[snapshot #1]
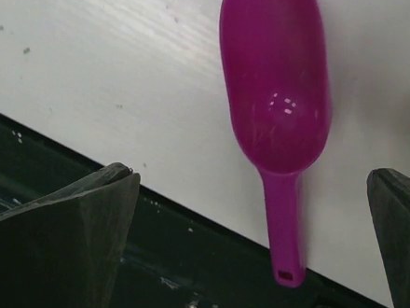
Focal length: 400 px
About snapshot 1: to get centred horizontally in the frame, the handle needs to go left.
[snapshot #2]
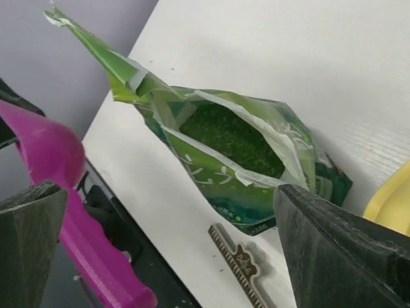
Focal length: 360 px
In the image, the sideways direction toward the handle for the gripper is left.
